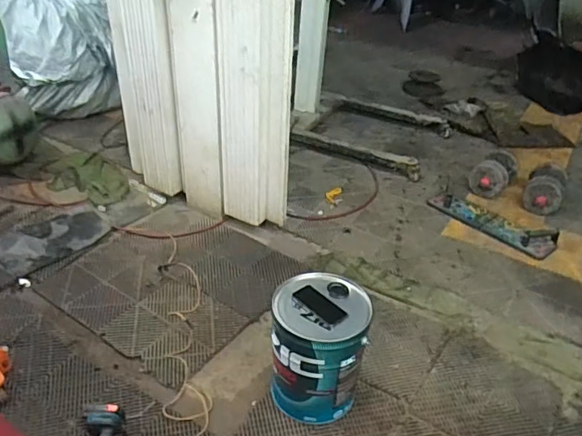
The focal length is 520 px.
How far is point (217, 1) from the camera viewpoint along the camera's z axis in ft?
6.254

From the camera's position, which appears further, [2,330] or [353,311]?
[2,330]

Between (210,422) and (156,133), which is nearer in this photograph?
(210,422)

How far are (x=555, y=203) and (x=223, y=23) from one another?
1818mm

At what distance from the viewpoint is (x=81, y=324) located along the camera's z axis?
6.212ft

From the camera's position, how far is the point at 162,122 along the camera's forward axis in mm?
2338

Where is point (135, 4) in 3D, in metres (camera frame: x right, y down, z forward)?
(-0.604, -0.826, 2.050)

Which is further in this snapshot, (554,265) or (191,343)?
(554,265)

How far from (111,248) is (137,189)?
46.4 cm

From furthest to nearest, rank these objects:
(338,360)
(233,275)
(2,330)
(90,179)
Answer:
(90,179) → (233,275) → (2,330) → (338,360)

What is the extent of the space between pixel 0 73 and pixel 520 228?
262.1 centimetres

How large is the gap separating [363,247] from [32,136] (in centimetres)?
174.2

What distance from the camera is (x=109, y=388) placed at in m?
1.694

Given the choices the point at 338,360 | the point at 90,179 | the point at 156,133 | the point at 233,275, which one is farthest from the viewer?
the point at 90,179

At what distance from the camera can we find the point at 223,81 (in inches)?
82.00

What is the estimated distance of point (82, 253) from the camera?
7.361 feet

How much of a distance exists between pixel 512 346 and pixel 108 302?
154.0 centimetres

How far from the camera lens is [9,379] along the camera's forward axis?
1.649 metres

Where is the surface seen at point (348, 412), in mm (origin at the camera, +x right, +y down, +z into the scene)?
(181, 616, 1604)

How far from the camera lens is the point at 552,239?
8.009ft

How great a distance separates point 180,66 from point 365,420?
1537 mm

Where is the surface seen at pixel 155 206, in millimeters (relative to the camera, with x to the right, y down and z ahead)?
(-667, -56, 2557)

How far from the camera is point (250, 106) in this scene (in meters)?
2.066
